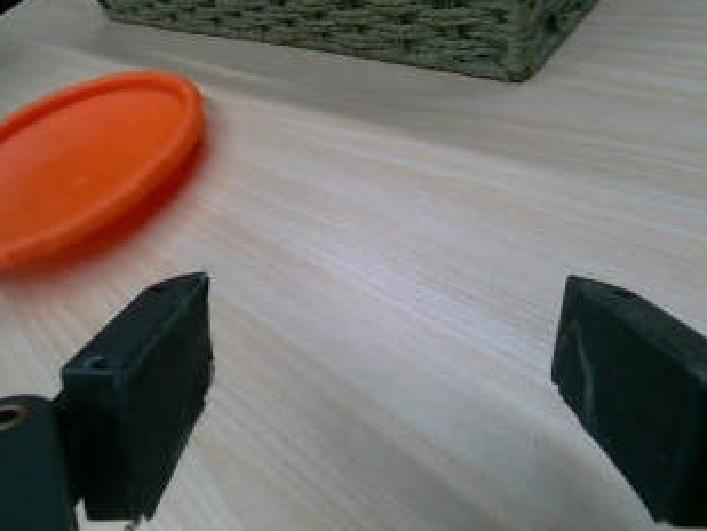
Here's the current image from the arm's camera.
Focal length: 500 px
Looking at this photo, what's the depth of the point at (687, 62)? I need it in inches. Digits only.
7.2
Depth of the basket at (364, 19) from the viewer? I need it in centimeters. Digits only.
23.3
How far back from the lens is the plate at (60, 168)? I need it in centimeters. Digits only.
26.1
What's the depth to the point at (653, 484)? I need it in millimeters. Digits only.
73
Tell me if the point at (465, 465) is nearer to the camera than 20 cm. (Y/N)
Y.
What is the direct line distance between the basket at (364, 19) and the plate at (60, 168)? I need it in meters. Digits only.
0.177
